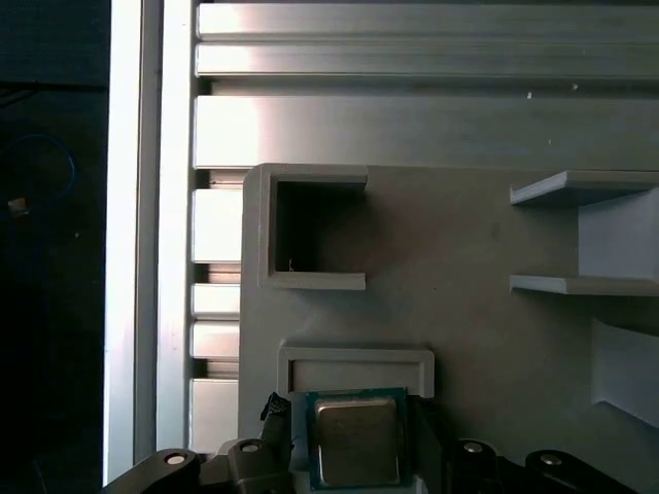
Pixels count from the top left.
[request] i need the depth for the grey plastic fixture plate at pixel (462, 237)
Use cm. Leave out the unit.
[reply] 16.3
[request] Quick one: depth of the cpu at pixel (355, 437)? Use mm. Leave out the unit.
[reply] 148
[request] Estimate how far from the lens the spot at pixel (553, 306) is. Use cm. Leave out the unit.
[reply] 16.2
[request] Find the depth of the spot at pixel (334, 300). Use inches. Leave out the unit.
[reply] 6.4
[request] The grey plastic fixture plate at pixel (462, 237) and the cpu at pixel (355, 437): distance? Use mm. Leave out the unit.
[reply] 87
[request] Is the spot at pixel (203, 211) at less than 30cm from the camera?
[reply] Yep.
